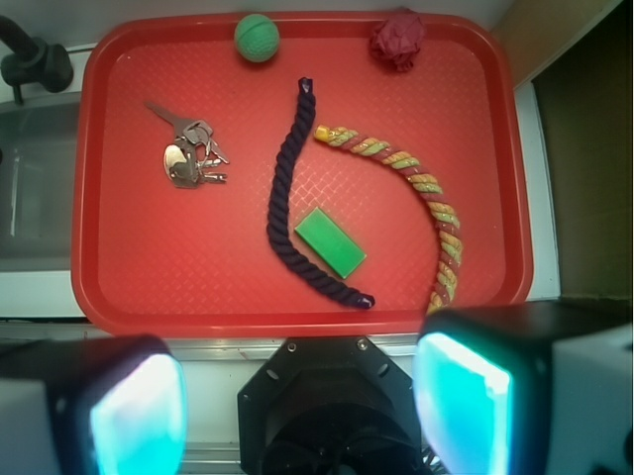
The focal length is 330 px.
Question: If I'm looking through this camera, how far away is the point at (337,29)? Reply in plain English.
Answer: The depth is 30.9 centimeters.

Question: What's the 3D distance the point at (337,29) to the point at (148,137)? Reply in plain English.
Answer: Just about 21.0 centimeters.

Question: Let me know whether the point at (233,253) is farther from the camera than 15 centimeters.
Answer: Yes.

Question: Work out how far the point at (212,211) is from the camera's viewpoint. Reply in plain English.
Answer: That's 29.8 centimeters.

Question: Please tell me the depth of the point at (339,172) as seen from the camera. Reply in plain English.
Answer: Roughly 30.2 centimeters.

